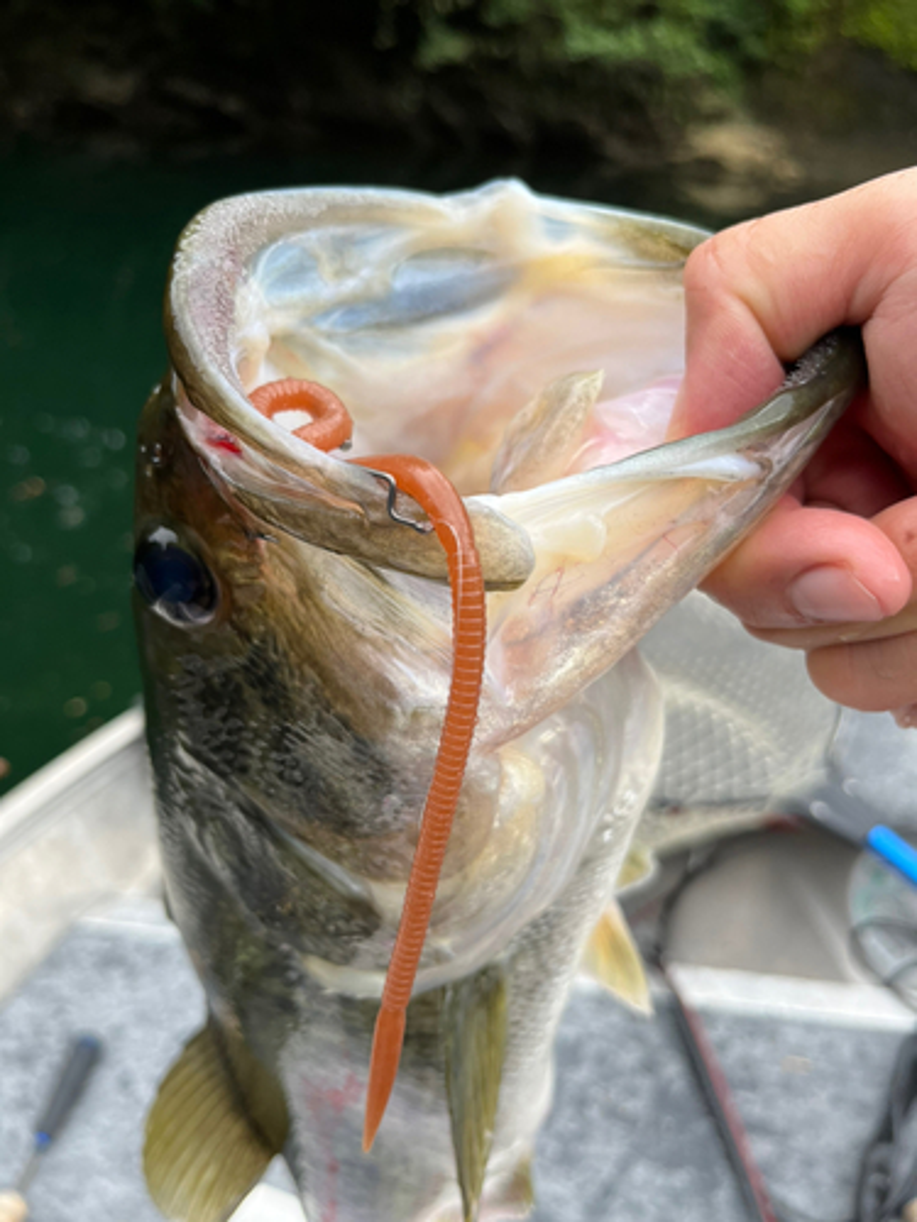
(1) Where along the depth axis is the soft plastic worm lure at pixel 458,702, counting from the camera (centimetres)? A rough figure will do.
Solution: 21 cm
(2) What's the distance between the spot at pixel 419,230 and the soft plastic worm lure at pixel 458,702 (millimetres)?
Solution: 113 mm
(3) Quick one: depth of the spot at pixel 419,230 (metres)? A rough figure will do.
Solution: 0.28 m
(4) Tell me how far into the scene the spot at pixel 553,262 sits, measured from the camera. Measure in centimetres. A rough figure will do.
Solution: 29 cm
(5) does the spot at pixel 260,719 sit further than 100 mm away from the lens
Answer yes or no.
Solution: yes
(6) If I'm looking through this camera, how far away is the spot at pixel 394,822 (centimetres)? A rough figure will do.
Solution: 25 cm
